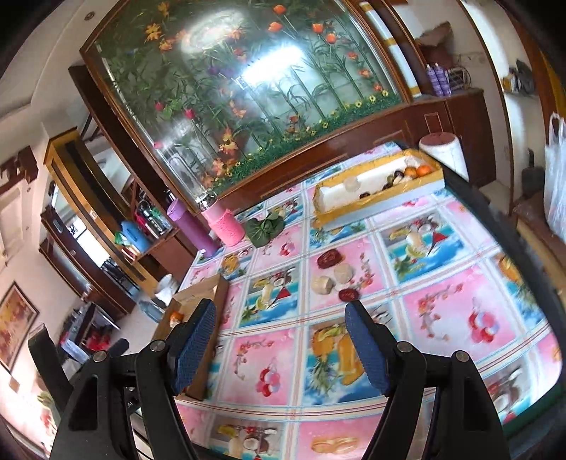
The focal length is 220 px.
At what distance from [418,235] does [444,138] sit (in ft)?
3.589

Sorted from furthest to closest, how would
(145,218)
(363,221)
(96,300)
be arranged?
1. (96,300)
2. (145,218)
3. (363,221)

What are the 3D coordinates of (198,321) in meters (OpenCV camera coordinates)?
(-0.037, 0.035, 0.090)

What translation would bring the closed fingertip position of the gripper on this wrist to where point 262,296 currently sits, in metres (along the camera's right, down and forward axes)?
(-0.035, 0.067, 0.289)

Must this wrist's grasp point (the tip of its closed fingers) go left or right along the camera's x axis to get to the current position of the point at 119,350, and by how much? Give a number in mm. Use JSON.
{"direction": "left", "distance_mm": 215}

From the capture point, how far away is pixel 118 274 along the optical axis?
3.610m

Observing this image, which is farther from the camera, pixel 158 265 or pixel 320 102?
pixel 158 265

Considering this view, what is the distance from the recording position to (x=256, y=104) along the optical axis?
3.991 feet

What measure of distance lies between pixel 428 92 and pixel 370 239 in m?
1.457

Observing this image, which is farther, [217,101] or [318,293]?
[217,101]

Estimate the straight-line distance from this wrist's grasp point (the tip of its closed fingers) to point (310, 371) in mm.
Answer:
181

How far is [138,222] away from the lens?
187.7cm

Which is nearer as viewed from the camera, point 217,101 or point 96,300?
point 217,101

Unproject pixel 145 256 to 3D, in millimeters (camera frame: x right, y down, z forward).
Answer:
(-1483, 136, 2076)

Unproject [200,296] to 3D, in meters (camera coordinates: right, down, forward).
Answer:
(-0.212, 0.140, 0.545)

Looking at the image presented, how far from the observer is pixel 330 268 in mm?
378

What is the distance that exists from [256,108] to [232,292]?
1.255 metres

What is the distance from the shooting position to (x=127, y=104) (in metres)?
1.149

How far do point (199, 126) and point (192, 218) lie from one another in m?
1.024

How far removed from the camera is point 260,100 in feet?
3.933

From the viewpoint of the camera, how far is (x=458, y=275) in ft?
0.713

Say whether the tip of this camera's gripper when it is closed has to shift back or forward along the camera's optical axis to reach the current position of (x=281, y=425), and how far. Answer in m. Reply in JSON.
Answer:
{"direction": "forward", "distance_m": 0.071}

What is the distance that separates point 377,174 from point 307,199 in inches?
8.49

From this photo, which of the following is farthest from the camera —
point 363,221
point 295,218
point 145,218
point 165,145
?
point 145,218

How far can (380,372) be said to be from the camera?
0.064 metres

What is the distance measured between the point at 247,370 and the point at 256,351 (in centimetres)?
3.6

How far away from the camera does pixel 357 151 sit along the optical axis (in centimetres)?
124.6
